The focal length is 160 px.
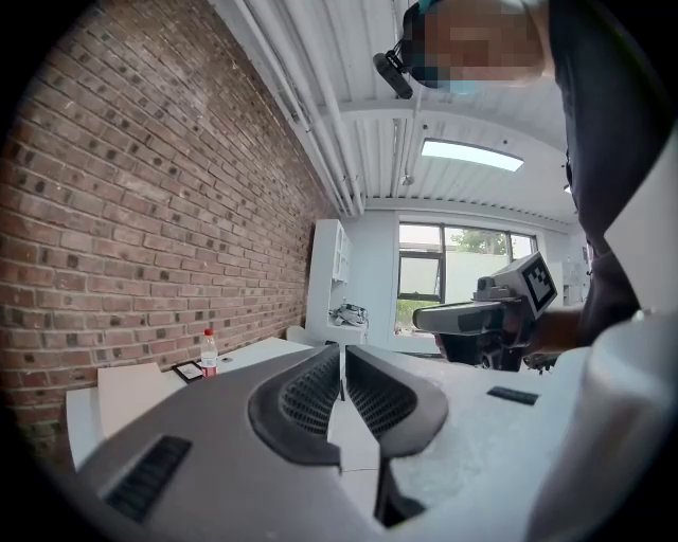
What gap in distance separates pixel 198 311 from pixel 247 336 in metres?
0.405

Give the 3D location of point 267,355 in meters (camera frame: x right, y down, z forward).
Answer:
(-0.432, 0.508, 0.831)

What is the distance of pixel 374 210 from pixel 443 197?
1.358 metres

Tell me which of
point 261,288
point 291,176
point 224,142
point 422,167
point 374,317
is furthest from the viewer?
point 374,317

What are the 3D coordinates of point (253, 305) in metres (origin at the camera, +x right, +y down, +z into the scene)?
(-0.587, 0.242, 0.988)

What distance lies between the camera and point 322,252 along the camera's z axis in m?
1.698

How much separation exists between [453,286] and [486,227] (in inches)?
60.41

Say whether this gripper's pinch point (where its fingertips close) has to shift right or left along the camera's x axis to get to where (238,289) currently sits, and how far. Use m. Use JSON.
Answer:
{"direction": "left", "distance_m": 0.618}

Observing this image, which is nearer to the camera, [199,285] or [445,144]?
[199,285]

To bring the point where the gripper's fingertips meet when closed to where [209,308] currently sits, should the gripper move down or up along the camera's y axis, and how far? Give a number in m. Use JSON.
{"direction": "down", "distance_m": 0.144}

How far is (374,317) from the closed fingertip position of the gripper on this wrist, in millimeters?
2772

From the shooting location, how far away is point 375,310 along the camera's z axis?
2.716 m

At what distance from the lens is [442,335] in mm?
176

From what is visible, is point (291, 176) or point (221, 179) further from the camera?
point (291, 176)

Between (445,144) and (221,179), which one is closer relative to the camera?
(221,179)

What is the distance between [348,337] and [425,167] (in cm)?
249.7

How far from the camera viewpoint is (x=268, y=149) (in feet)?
3.087

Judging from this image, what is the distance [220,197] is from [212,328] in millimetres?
688

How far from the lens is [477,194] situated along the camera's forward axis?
219.2cm

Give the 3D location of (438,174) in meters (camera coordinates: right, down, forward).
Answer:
(1.490, -1.465, 1.997)

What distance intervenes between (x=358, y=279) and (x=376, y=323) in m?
0.836

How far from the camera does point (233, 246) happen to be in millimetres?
803

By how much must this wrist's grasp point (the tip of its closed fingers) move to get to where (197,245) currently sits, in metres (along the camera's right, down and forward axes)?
(-0.669, -0.168, 0.478)

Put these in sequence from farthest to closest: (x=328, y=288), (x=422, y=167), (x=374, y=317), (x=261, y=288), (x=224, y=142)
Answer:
(x=374, y=317), (x=422, y=167), (x=328, y=288), (x=261, y=288), (x=224, y=142)

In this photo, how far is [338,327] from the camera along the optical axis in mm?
1571

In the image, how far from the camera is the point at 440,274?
2.844 m

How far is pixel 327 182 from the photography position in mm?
2021
